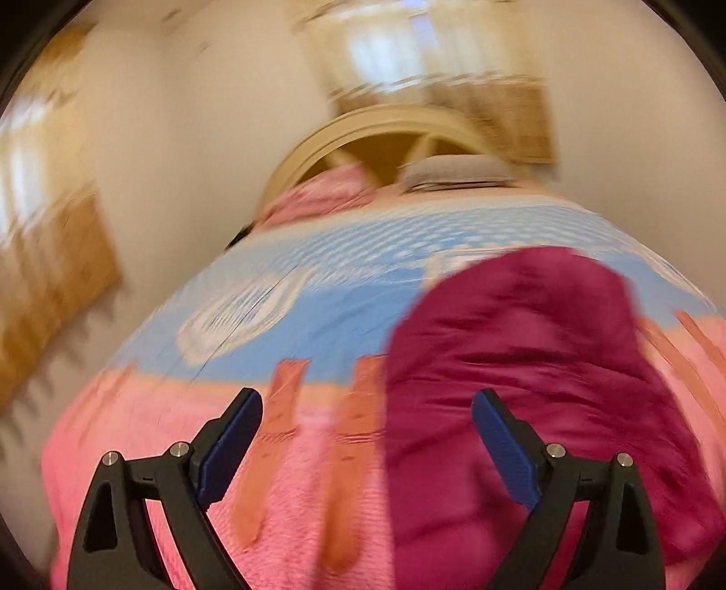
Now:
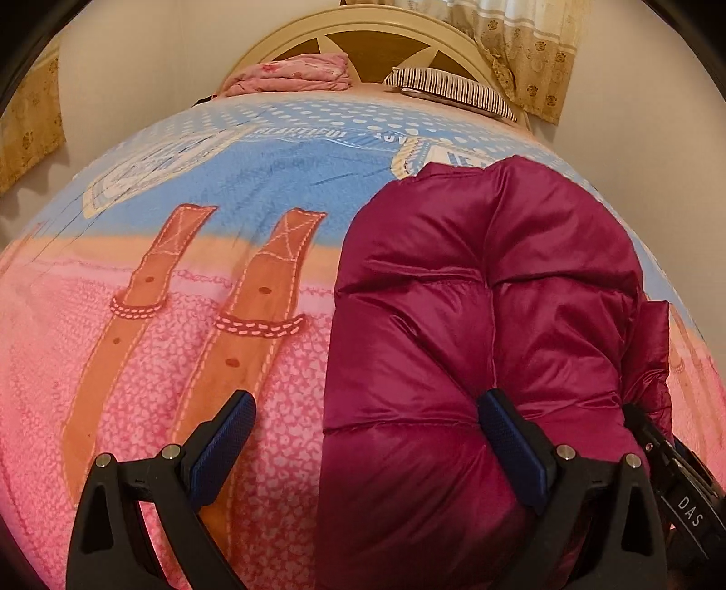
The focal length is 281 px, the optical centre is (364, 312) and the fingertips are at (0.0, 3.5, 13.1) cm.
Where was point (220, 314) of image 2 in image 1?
[335, 433]
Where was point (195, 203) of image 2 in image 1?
[292, 357]
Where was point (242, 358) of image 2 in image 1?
[355, 455]
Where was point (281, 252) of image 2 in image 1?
[364, 389]
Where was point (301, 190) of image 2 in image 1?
[366, 336]
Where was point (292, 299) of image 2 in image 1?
[378, 418]
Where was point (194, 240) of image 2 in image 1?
[302, 387]
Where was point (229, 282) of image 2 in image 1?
[335, 413]
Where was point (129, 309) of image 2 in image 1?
[270, 434]
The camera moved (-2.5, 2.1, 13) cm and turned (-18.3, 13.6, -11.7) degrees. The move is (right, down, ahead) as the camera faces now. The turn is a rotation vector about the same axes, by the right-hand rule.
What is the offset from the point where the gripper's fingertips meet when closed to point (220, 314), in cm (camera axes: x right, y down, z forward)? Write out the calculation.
In image 1: (335, 433)
Lens distortion: too large to triangulate
Estimated depth ~ 15.9 cm
Right of the camera ~ -9.0 cm
Down from the camera ~ 0.1 cm
From the fingertips = (right, down, depth) - fingertips = (-9.0, 0.1, 15.9) - (0.0, 3.5, 13.1) = (-9.0, -3.4, 2.8) cm
Would closing now pinch that exact spot? no
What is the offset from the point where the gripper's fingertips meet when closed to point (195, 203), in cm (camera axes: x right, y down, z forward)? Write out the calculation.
In image 1: (292, 357)
Lens distortion: too large to triangulate
Estimated depth ~ 23.2 cm
Right of the camera ~ -17.2 cm
Down from the camera ~ -11.1 cm
From the fingertips = (right, down, depth) - fingertips = (-17.2, -11.1, 23.2) - (0.0, 3.5, 13.1) = (-17.2, -14.6, 10.1) cm
Would closing now pinch that exact spot? no
